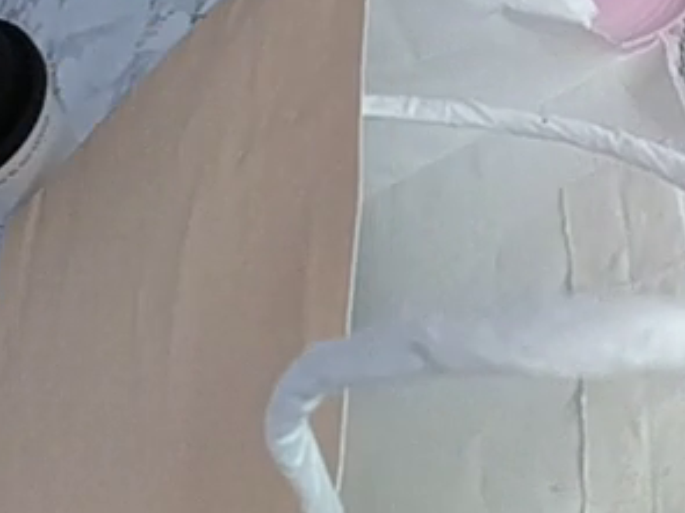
Check: point (45, 91) nearer than 20 cm to camera? Yes or no?
no

What distance separates point (1, 186) from the camera, in centimeters? Just the number.
33.9

Can you see whether point (500, 511) or point (103, 87) is farther from the camera?
point (103, 87)

What's the 3D distance point (103, 87) to point (45, 91), in centimeters? Just the number.
12.5

